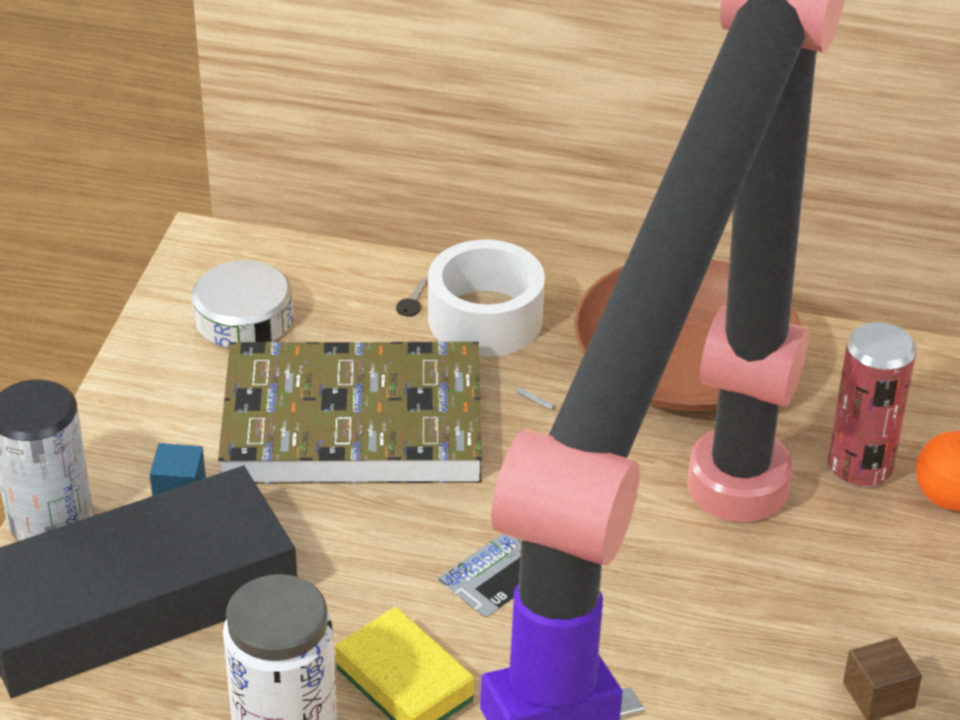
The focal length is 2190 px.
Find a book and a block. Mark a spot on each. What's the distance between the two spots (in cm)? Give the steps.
Book: pixel (353, 412), depth: about 176.1 cm
Block: pixel (882, 679), depth: about 154.4 cm
Offset in the image plane: about 42.7 cm
Depth offset = 176.1 - 154.4 = 21.7 cm
Distance = sqrt(offset in the image plane^2 + depth offset^2) = sqrt(42.7^2 + 21.7^2) = 47.9 cm
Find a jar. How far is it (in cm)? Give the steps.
Position in the image: (280, 651)
Edges: (225, 651), (332, 646)
Apparent span = sqrt((332 - 225)^2 + (651 - 646)^2) = 107 px
True span: about 7.1 cm
Depth = focal length * true span / apparent span = 2190 * 7.1 / 107 = 145.3 cm
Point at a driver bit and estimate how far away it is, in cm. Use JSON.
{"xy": [535, 398], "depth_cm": 180.9}
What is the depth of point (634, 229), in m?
2.028
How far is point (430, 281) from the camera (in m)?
1.852
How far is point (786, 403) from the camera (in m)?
1.635
